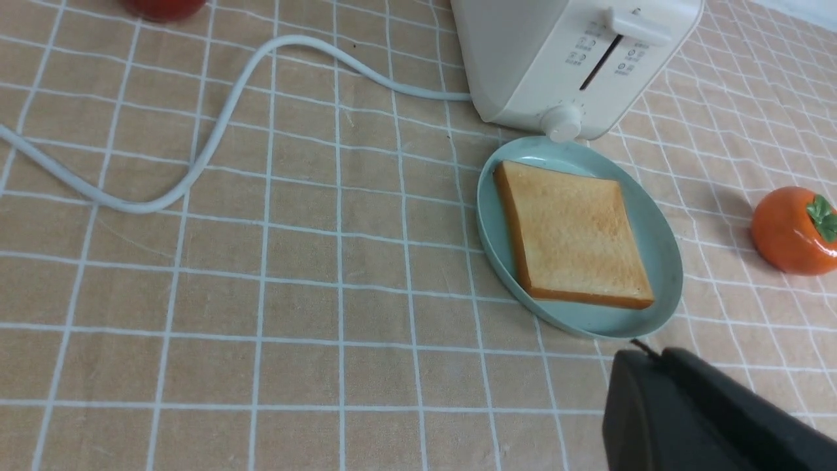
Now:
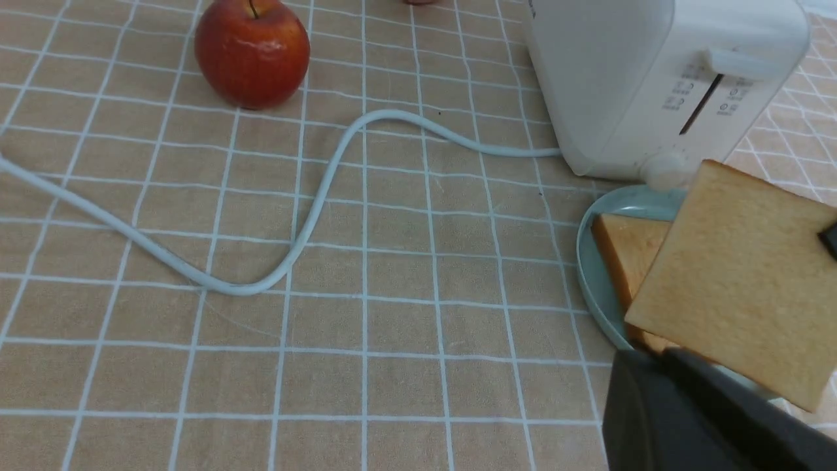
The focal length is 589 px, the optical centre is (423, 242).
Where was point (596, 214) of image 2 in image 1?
[499, 161]
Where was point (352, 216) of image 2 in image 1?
[256, 143]
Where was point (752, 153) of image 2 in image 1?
[647, 115]
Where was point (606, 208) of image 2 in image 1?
[508, 155]
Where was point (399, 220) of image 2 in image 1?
[306, 150]
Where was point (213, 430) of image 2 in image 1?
[101, 344]
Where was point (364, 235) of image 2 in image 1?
[268, 162]
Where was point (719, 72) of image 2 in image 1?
[619, 32]
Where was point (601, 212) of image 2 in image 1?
[504, 159]
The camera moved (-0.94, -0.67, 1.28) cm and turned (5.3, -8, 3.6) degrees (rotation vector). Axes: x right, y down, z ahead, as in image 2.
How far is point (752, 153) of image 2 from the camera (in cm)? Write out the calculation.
Match in image 1: (647, 115)
Lens distortion: small
With the camera's turn undone = (647, 115) rotated by (-5.3, 8, -3.6) degrees = (735, 148)
Parallax in x = 735 - 752 = -17 px
Pixels from centre = 735 - 423 = 312 px
Depth = (focal length * move right - pixels from centre * move ahead) / parallax = (589 * (-0.94) - 312 * 1.28) / (-17) = (-553.66 - 399.36) / (-17) = -953.02 / (-17) = 56.1 cm
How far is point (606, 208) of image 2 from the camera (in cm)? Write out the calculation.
Match in image 1: (508, 155)
Lens distortion: small
With the camera's turn undone = (508, 155) rotated by (-5.3, 8, -3.6) degrees = (589, 200)
Parallax in x = 589 - 606 = -17 px
Pixels from centre = 589 - 423 = 166 px
Depth = (focal length * move right - pixels from centre * move ahead) / parallax = (589 * (-0.94) - 166 * 1.28) / (-17) = (-553.66 - 212.48) / (-17) = -766.14 / (-17) = 45.1 cm
